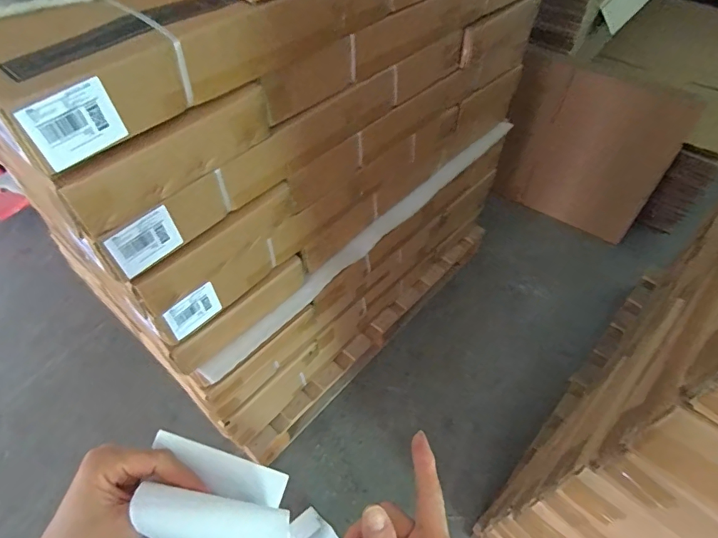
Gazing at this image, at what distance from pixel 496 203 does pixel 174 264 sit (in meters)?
1.628

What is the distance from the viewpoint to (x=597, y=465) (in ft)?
1.667

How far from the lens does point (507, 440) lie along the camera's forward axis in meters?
1.413

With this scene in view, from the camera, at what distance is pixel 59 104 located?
522 millimetres

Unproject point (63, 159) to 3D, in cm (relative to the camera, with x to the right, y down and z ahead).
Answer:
(-36.7, -13.6, 55.7)

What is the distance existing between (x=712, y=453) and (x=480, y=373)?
4.020 ft

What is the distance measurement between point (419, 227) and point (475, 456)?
741mm

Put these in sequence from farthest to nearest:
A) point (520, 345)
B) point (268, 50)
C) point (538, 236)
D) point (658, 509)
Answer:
point (538, 236)
point (520, 345)
point (268, 50)
point (658, 509)

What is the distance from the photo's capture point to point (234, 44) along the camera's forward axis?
24.96 inches

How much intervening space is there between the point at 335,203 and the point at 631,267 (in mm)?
1453

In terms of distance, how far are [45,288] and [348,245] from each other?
1.576 m

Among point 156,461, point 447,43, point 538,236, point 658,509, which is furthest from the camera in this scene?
point 538,236

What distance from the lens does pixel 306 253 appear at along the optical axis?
40.29 inches

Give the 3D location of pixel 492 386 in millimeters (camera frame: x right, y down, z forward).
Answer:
(459, 406, 1540)

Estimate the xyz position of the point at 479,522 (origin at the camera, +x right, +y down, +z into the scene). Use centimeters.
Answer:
(34.1, 71.5, 126.4)

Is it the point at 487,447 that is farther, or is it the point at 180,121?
the point at 487,447

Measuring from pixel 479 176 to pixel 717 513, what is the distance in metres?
1.278

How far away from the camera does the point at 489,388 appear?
1.540 meters

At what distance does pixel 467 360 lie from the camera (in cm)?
160.9

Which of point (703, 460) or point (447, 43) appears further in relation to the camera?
point (447, 43)

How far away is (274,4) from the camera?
66.5 cm

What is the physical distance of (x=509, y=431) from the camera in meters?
1.427

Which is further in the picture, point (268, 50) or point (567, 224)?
point (567, 224)
